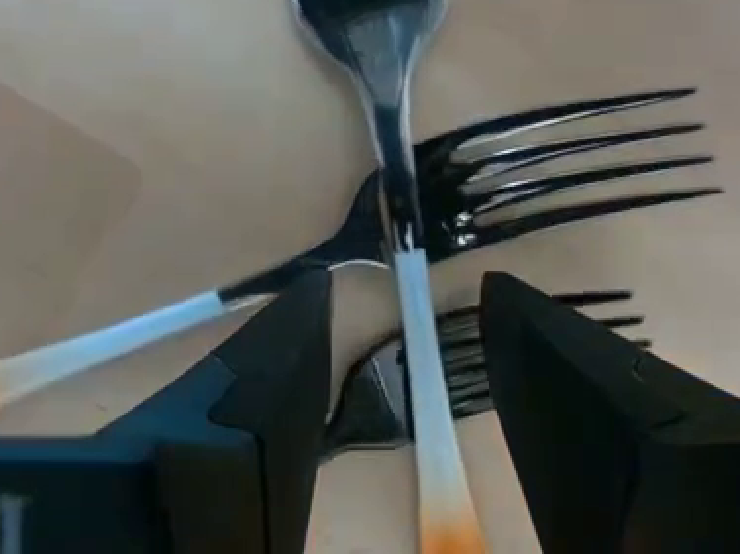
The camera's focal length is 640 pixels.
If I want the jaws centered on the coral-handled fork at (405,221) vertically in the wrist view, how far up or down do I go in cm?
Answer:
Estimate: 1.4 centimeters up.
